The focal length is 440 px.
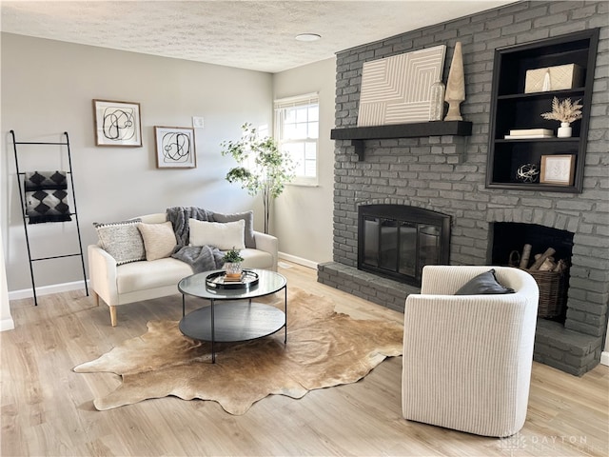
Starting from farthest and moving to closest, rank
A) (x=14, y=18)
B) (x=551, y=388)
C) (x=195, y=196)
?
(x=195, y=196) > (x=14, y=18) > (x=551, y=388)

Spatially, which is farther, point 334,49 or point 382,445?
point 334,49

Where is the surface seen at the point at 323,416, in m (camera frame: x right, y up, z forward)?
(0.10, -1.02, 2.37)

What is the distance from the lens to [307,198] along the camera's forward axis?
5457 mm

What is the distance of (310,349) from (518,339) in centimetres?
148

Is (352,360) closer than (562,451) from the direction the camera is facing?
No

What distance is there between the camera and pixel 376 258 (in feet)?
14.7

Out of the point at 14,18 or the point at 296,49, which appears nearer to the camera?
the point at 14,18

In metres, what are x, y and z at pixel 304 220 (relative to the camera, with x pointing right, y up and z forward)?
(0.01, 0.10, 5.55)

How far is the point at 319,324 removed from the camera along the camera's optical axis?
3627 millimetres

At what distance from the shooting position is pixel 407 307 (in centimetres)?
221

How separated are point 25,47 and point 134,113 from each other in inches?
43.4

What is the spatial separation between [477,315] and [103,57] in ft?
14.1

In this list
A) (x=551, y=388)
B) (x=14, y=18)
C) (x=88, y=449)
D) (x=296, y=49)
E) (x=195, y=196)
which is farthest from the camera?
(x=195, y=196)

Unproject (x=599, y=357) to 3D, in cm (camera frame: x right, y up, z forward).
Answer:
(200, -88, 297)

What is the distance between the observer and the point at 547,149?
3.29 m

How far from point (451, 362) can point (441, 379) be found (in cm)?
11

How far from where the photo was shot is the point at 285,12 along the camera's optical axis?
332 cm

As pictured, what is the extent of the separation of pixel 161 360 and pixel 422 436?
1740 mm

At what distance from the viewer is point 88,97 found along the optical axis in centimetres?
443

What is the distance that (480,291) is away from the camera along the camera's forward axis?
2264 mm

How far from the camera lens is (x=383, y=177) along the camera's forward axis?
4293mm

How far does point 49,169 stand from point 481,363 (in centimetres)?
418
